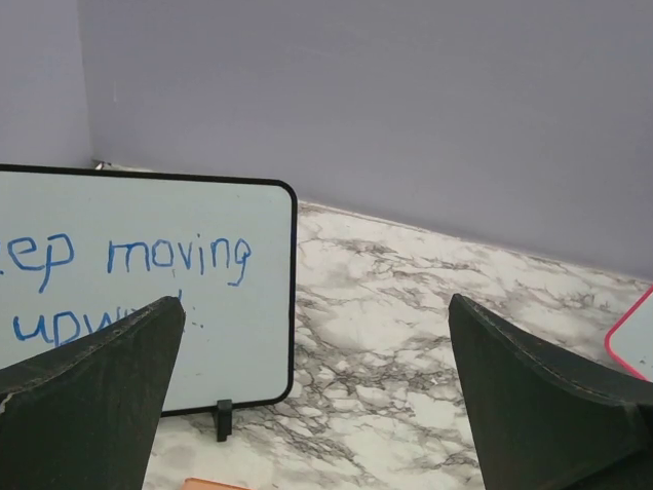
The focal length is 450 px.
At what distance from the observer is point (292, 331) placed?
1.386 feet

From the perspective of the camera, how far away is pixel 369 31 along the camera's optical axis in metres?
0.592

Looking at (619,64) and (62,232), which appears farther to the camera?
(619,64)

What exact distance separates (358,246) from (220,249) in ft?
1.068

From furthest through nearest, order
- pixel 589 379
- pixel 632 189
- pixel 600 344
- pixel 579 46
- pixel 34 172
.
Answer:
pixel 632 189 > pixel 600 344 > pixel 579 46 > pixel 34 172 > pixel 589 379

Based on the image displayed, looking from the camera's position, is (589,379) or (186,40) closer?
(589,379)

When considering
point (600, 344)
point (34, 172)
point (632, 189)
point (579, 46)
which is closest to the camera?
point (34, 172)

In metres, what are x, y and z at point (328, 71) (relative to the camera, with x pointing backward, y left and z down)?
(-0.627, -0.002, -0.244)

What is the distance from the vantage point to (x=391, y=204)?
75.6cm

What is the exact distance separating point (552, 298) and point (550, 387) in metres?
0.709

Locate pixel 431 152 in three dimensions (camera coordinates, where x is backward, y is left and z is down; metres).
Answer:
(-0.696, -0.165, -0.145)

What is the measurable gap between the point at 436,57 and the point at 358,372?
1.420 ft

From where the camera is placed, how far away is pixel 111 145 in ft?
2.313

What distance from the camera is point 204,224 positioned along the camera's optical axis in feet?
1.279

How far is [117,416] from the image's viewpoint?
0.103 m

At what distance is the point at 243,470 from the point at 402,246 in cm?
42.8

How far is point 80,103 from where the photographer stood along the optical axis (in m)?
0.641

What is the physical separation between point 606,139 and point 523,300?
279 mm

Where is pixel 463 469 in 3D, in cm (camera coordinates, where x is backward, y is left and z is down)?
(-44.0, -13.8, 22.7)

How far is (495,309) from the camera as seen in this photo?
647mm

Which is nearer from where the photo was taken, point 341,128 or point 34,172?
point 34,172

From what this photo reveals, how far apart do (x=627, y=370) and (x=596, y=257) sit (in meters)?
0.273

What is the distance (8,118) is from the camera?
483mm
